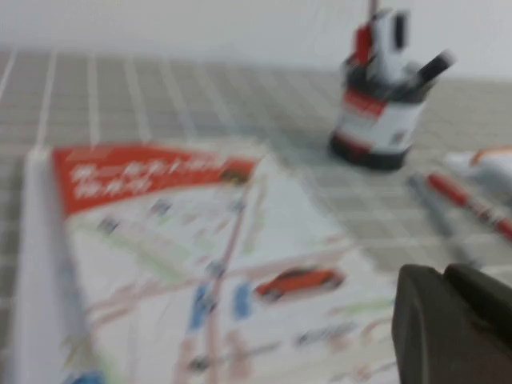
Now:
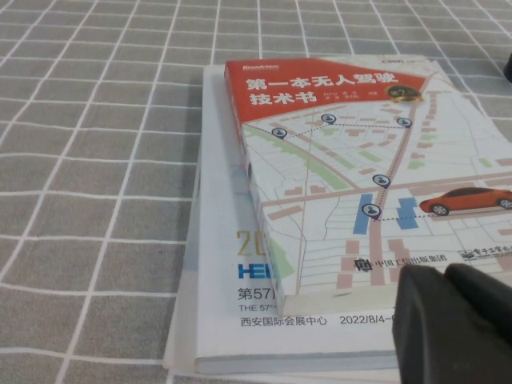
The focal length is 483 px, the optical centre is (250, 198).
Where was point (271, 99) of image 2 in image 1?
[101, 188]
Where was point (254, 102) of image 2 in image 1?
[82, 192]
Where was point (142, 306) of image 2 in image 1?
out of view
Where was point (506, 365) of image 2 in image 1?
on the gripper
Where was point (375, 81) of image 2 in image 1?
[209, 165]
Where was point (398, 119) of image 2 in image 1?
[232, 203]
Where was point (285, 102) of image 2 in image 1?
[116, 191]
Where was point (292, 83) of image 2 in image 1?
[124, 170]
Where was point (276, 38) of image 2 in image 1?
[112, 119]
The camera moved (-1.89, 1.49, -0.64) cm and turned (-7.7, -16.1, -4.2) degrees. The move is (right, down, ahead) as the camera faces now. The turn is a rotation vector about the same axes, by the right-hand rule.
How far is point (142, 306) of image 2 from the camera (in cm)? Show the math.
Match in image 1: out of view, so can't triangulate
Depth ≈ 25.7 cm
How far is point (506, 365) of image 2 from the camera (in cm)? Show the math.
Match in image 1: it moves with the camera, so can't triangulate
Depth ≈ 6.8 cm
